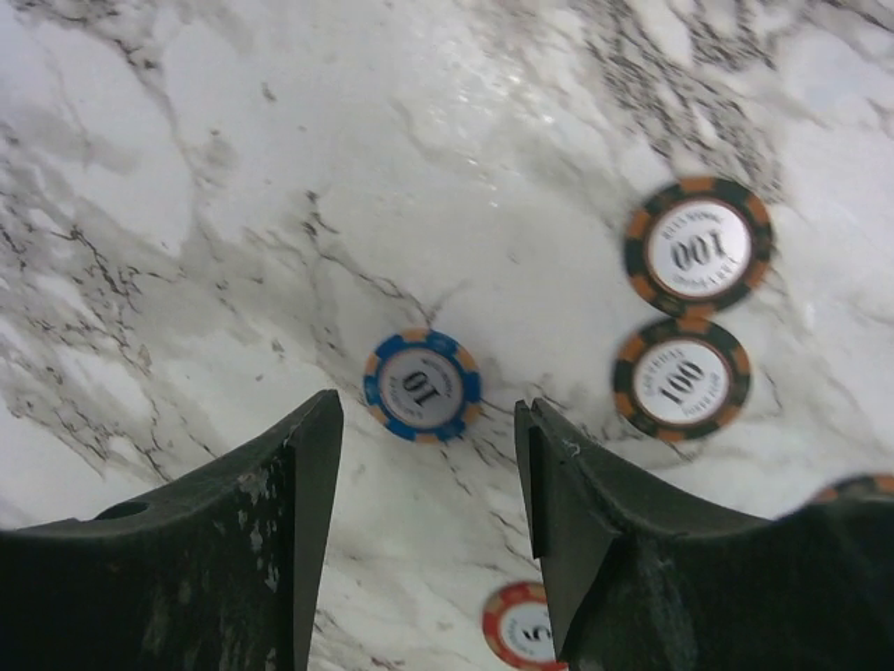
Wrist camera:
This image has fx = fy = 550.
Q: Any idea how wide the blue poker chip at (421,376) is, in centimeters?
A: 4.0 cm.
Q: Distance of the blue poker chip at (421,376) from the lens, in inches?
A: 7.2 in.
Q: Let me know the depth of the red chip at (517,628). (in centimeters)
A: 20.5 cm.
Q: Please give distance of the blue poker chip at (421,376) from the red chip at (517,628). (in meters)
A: 0.105 m.
